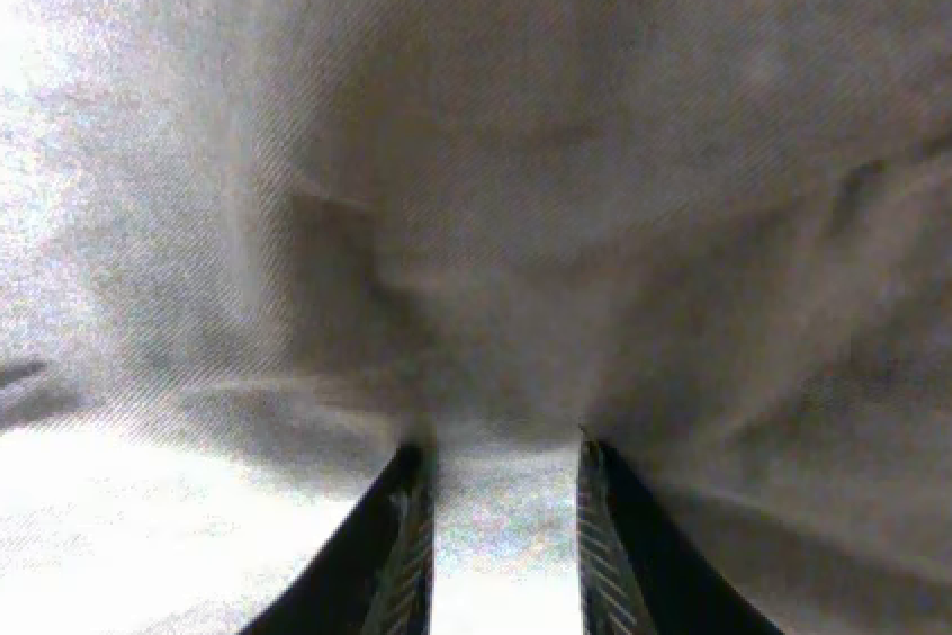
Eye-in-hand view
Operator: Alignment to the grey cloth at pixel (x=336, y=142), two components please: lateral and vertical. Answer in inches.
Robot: left by 0.7 in; up by 1.8 in
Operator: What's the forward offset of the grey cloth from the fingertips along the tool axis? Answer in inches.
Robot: 0.3 in
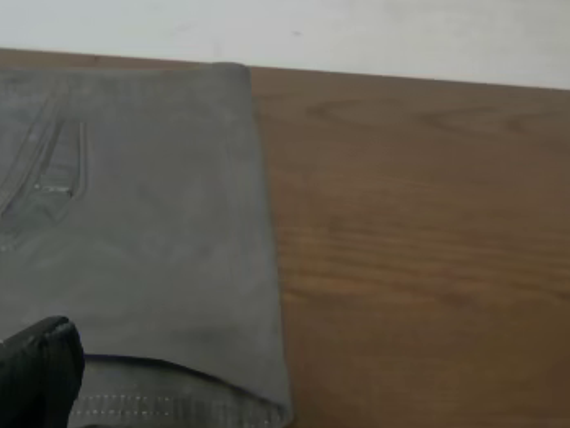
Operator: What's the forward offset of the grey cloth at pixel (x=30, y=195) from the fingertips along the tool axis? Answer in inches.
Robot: 8.4 in
